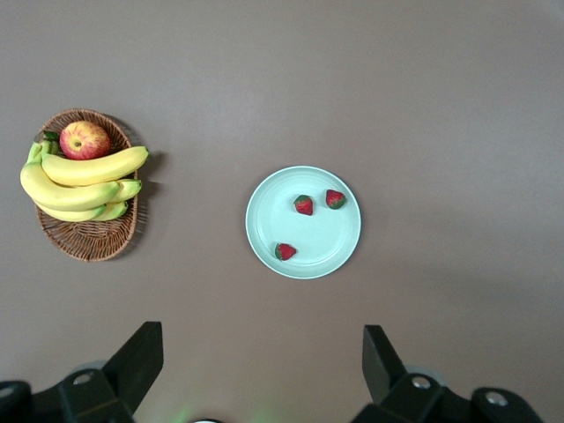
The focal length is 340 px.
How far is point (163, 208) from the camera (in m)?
0.645
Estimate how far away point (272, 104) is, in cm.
58.8
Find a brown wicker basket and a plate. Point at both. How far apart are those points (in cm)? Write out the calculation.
Brown wicker basket: pixel (89, 242), depth: about 66.2 cm
Plate: pixel (325, 239), depth: about 60.9 cm
Difference across the image: about 45.4 cm
Depth difference = 66.2 - 60.9 = 5.3 cm
Distance = sqrt(difference across the image^2 + depth difference^2) = sqrt(45.4^2 + 5.3^2) = 45.7 cm
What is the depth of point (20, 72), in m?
0.634
